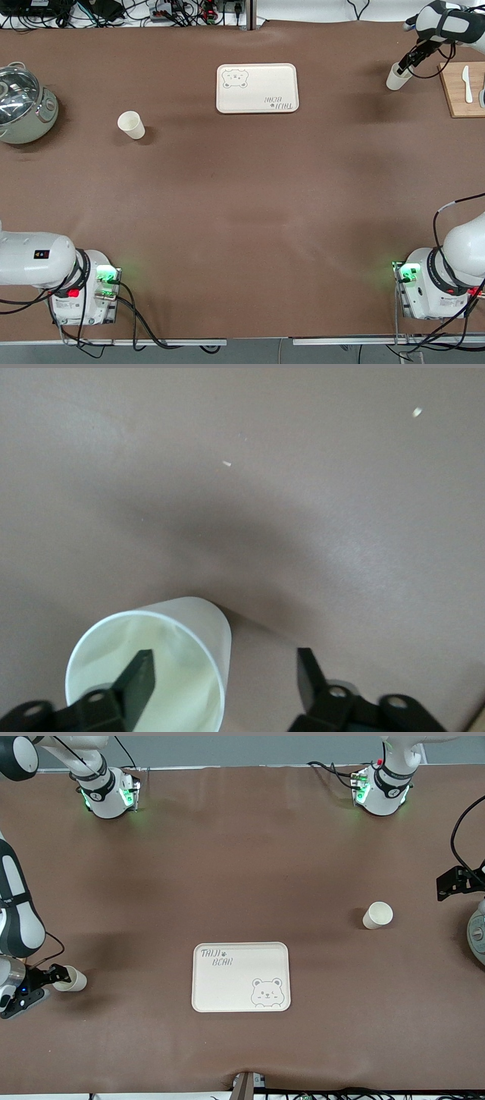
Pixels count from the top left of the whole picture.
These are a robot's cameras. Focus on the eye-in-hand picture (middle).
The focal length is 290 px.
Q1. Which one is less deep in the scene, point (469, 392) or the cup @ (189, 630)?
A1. The cup @ (189, 630).

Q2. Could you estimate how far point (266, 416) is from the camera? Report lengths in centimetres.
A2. 19.3 centimetres.

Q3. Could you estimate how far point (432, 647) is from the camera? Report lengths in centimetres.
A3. 18.6 centimetres.

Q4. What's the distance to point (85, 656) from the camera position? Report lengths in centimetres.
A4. 14.0 centimetres.

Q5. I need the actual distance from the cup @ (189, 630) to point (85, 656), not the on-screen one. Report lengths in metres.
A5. 0.057 metres.

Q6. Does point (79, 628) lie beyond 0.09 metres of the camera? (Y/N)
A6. Y.

